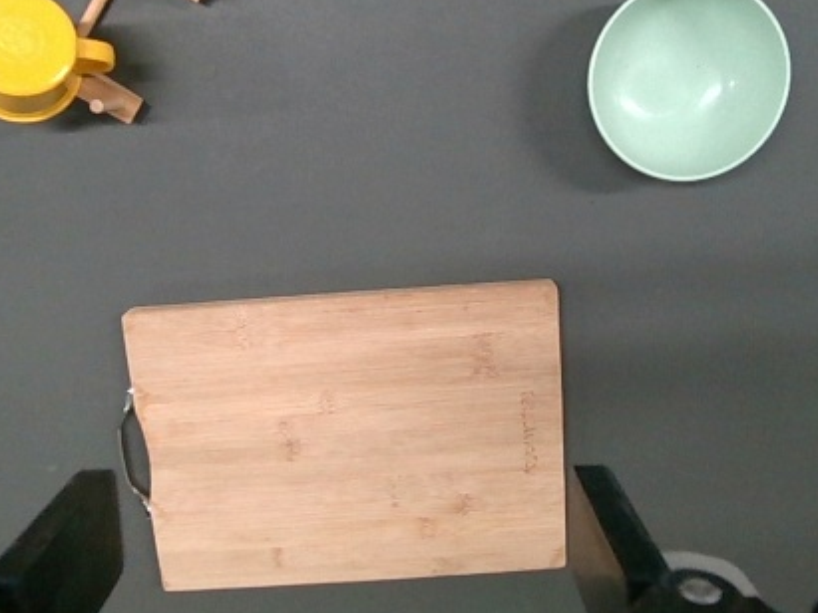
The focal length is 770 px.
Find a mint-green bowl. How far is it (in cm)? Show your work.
Position in the image: (689, 68)
Opposite edges: (601, 34), (777, 122)
Apparent size = √((777 − 601)² + (122 − 34)²) = 197 px
Real size ≈ 13.3 cm
Depth = focal length × real size ÷ apparent size = 770 × 13.3 ÷ 197 = 52.0 cm
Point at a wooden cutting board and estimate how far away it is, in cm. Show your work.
Position in the image: (347, 436)
Opposite edges: (147, 450), (562, 423)
Apparent size = √((562 − 147)² + (450 − 423)²) = 416 px
Real size ≈ 32.6 cm
Depth = focal length × real size ÷ apparent size = 770 × 32.6 ÷ 416 = 60.3 cm
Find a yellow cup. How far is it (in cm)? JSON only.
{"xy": [24, 58], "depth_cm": 46.0}
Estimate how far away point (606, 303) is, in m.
0.595
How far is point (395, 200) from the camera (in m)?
0.582
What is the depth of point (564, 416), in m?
0.611
